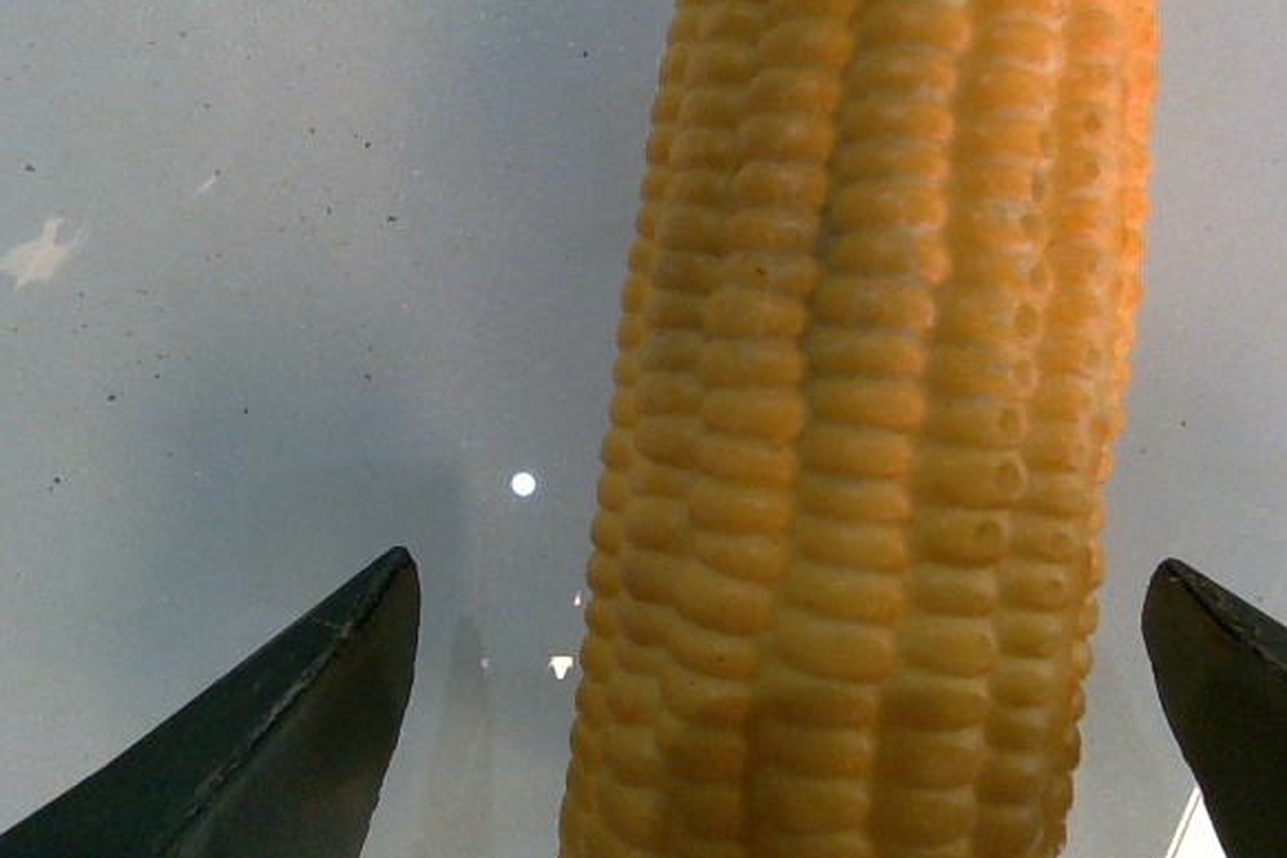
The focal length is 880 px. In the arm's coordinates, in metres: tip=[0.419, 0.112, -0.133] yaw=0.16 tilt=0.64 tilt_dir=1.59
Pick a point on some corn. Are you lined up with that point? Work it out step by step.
Corn: pixel (887, 403)
Where the gripper would land, going straight down: (777, 586)
Gap right in the image: about 0.001 m
Gap up in the image: about 0.017 m
Image right, in the arm's axes = (cos(yaw), sin(yaw)) = (cos(0.16), sin(0.16)) = (0.987, 0.159)
Image up, in the arm's axes = (-sin(yaw), cos(yaw)) = (-0.159, 0.987)
Move = gap right * image right + gap up * image up = 0.001 * (0.987, 0.159) + 0.017 * (-0.159, 0.987) = (-0.002, 0.017) m
Target = tip + move = (0.419, 0.112) + (-0.002, 0.017) = (0.417, 0.129) m
Distance to move = sqrt((-0.002)^2 + 0.017^2) = 0.017 m
Lined up (within 0.02 m)? 0.017 < 0.02, so yes
